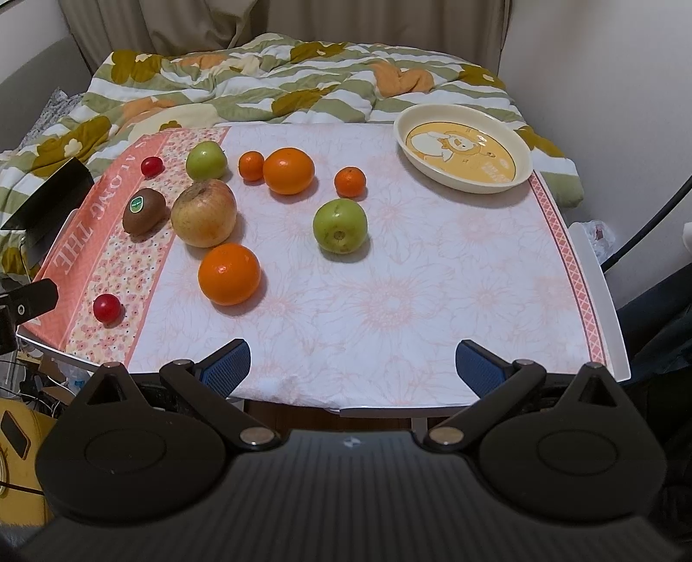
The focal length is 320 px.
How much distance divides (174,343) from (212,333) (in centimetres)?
4.1

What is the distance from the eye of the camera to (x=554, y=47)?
2.469 ft

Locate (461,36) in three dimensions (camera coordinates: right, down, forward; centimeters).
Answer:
(53.8, -112.7, 120.5)

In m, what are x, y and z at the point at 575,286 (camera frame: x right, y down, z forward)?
(0.252, 0.020, 0.300)

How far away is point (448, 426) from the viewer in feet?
0.200

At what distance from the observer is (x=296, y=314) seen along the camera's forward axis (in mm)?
289

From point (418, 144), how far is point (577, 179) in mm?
438

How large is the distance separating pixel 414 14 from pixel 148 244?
4.895ft

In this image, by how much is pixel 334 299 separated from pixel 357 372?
0.072 metres

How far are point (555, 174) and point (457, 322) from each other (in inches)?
19.96

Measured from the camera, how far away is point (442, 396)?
0.249m

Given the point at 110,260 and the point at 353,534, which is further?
the point at 110,260

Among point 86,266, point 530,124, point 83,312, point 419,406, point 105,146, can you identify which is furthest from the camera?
point 530,124

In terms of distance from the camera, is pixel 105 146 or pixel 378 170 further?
pixel 105 146

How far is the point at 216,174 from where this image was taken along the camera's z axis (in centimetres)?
37.1

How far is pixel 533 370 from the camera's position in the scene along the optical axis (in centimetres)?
8.1

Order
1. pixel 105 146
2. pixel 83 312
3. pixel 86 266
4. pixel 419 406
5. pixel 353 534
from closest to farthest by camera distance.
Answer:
pixel 353 534
pixel 419 406
pixel 83 312
pixel 86 266
pixel 105 146

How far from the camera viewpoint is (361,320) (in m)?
0.288

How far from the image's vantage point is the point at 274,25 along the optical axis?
116.0cm

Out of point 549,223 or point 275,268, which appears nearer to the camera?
point 275,268

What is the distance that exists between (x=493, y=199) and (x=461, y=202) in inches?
1.96

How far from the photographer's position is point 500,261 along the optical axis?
328mm

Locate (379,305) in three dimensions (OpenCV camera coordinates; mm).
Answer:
(26, 33, 297)
